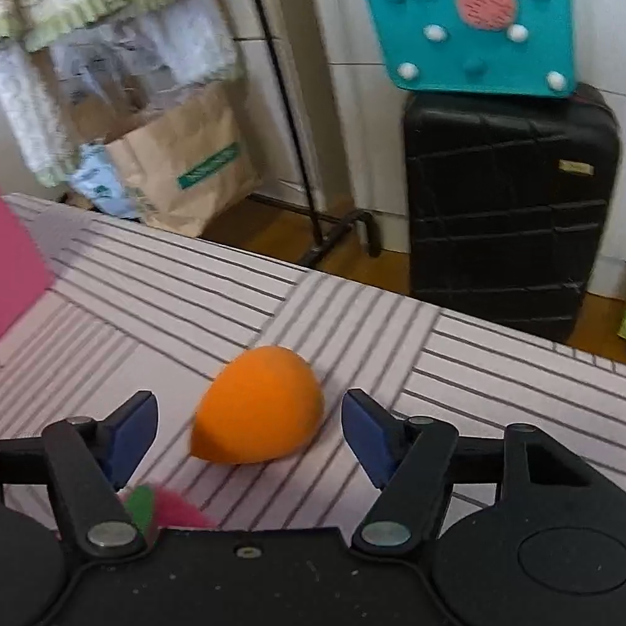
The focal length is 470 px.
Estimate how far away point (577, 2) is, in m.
0.484
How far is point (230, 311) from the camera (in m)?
0.228
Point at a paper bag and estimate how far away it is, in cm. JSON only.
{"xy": [185, 163], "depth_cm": 103.7}
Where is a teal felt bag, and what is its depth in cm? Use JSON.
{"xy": [486, 20], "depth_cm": 46.4}
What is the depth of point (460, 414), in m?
0.159
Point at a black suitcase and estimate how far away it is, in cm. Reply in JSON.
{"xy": [510, 180], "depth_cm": 58.1}
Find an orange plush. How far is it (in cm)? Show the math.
Location: (261, 410)
Edges: (199, 404), (322, 404)
Apparent size = 322 - 199 = 123 px
Real size: about 4.2 cm
Depth = focal length * real size / apparent size = 470 * 4.2 / 123 = 16.0 cm
